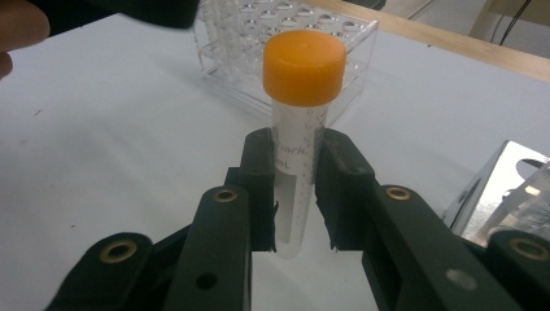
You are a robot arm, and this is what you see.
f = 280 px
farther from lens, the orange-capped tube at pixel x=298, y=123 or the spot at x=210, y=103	the spot at x=210, y=103
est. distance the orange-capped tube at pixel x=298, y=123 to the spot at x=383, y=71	28.3 centimetres
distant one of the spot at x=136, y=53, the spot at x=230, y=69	the spot at x=136, y=53
